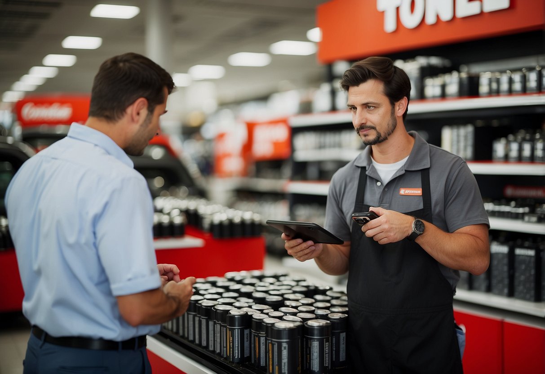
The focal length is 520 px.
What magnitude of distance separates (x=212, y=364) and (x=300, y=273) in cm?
380

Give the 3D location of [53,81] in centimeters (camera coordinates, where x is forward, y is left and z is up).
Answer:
(1483, 620, 299)

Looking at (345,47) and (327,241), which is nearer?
(327,241)

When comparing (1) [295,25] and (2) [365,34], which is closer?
(2) [365,34]

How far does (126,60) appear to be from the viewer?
1.55 meters

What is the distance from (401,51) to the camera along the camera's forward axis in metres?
4.95

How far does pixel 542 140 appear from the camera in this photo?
3.41 m

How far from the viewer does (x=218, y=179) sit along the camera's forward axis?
1115 cm

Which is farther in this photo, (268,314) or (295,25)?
(295,25)

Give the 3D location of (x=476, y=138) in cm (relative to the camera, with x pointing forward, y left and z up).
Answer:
(386, -150, 36)

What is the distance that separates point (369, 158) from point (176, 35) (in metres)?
7.97

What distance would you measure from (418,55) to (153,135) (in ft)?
12.4

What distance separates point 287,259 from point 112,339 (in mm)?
4090

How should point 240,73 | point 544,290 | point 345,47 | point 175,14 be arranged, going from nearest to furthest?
point 544,290 → point 345,47 → point 175,14 → point 240,73

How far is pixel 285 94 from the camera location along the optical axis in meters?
15.7

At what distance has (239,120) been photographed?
1050 centimetres

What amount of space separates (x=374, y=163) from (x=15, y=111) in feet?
30.7

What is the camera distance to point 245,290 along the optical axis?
99.4 inches

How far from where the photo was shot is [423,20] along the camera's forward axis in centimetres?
427

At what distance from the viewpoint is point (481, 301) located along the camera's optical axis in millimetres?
3580

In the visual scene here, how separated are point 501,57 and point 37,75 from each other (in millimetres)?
12682

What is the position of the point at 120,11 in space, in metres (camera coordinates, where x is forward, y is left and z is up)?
(7.80, 2.26, 2.61)

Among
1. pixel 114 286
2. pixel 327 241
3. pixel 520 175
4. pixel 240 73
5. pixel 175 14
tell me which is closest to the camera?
pixel 114 286
